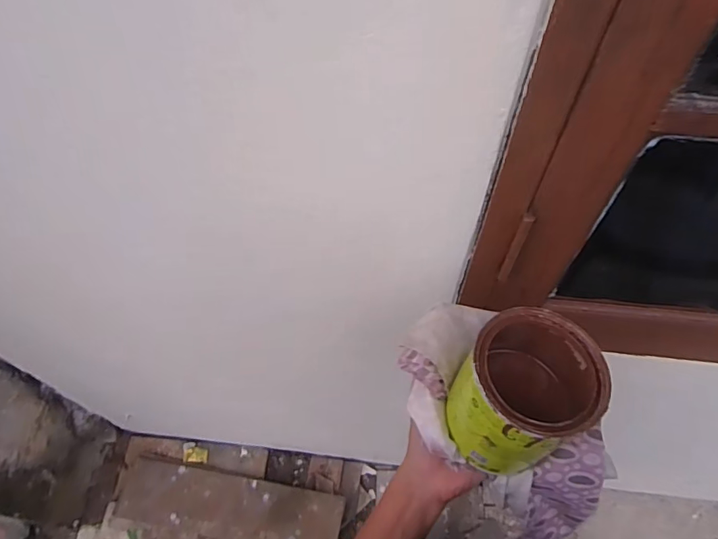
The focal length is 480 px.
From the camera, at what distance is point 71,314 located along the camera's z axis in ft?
3.76

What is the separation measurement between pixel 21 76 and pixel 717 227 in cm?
178.4

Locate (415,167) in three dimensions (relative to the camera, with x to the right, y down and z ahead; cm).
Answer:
(19.0, -33.6, 157.4)

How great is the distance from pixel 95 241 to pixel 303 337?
2.241 ft

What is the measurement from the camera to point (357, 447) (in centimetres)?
166.7

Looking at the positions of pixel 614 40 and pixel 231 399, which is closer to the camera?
pixel 614 40

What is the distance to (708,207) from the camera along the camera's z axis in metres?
1.40

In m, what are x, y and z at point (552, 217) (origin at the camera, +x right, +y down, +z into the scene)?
(0.180, -0.048, 0.432)

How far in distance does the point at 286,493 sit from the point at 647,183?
1456 millimetres

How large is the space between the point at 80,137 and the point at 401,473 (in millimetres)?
1016

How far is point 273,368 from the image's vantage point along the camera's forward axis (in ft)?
5.22

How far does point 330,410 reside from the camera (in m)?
1.69

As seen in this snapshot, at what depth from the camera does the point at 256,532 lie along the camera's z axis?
1261mm

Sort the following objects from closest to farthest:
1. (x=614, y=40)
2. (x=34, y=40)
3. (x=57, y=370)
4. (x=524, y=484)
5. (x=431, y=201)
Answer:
(x=614, y=40), (x=524, y=484), (x=34, y=40), (x=57, y=370), (x=431, y=201)

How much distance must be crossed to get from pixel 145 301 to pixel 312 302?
0.51 meters

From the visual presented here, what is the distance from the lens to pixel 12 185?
98.2cm

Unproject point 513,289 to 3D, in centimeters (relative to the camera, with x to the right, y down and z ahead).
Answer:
(18.1, 2.4, 54.3)

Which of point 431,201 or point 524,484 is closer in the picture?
point 524,484

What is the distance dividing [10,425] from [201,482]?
501mm

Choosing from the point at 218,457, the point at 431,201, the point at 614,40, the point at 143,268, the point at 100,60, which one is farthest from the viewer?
the point at 431,201

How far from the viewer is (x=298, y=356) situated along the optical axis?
5.311 feet

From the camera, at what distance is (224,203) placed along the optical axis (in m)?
1.39

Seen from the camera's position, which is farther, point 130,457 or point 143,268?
point 130,457
